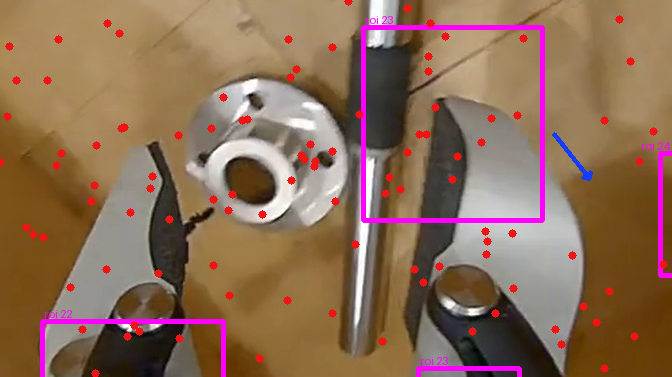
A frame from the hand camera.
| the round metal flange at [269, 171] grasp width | 5.6 centimeters |
